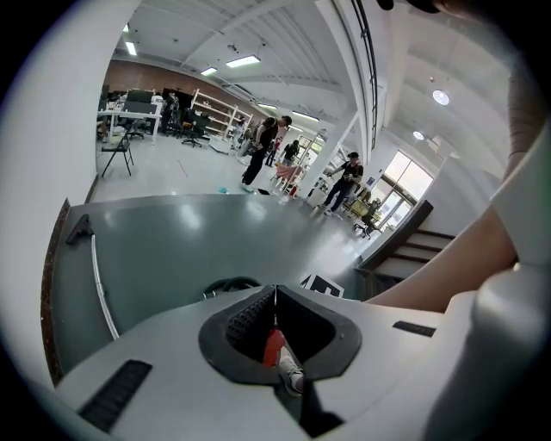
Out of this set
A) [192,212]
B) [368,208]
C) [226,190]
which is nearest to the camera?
[192,212]

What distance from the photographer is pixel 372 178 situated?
5.828 m

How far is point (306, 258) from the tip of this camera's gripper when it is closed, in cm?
127.9

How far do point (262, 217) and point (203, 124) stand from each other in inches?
177.08

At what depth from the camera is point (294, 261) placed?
1.185 metres

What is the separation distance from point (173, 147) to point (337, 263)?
471.7 cm

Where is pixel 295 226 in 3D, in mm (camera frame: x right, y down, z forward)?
(288, 71, 1754)

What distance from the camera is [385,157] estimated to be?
524.8 centimetres

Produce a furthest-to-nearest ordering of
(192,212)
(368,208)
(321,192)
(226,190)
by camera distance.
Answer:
1. (368,208)
2. (321,192)
3. (226,190)
4. (192,212)

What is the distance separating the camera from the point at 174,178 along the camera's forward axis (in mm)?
1797

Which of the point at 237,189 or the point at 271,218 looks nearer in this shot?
the point at 271,218

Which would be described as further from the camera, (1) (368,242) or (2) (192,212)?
(1) (368,242)

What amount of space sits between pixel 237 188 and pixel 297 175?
189.8 centimetres

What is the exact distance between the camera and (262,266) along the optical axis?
967mm

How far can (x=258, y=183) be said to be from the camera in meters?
3.346

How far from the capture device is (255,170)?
253.2 centimetres

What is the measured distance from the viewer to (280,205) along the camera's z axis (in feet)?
6.848

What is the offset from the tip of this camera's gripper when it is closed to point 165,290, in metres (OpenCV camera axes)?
(-0.573, 0.305, 0.400)

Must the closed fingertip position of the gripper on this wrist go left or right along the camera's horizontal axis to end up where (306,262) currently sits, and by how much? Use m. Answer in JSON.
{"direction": "right", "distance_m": 0.319}

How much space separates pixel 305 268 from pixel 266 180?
10.838 ft

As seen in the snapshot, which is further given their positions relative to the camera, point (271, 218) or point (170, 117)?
point (170, 117)

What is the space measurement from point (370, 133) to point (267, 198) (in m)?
4.118

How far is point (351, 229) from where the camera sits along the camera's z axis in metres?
3.252

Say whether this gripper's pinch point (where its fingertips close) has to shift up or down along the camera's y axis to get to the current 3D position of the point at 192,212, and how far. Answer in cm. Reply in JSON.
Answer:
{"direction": "up", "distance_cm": 13.7}

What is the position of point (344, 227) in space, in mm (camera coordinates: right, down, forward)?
(1756, 152, 3018)

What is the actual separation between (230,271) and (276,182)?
3.907 meters

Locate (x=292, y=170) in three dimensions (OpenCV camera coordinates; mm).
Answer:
(536, -1543, 3769)
